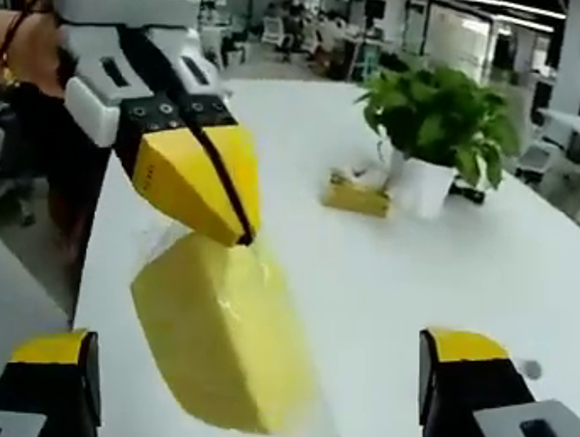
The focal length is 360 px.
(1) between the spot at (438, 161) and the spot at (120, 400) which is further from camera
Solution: spot at (438, 161)
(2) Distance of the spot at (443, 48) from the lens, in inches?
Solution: 196.1
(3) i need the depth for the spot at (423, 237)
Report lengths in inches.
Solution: 26.8
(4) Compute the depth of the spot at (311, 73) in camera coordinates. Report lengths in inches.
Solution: 208.7
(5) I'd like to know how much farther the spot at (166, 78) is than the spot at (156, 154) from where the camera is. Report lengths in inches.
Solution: 1.4
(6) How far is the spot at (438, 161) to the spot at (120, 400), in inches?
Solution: 26.1
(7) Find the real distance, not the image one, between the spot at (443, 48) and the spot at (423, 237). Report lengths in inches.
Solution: 220.2
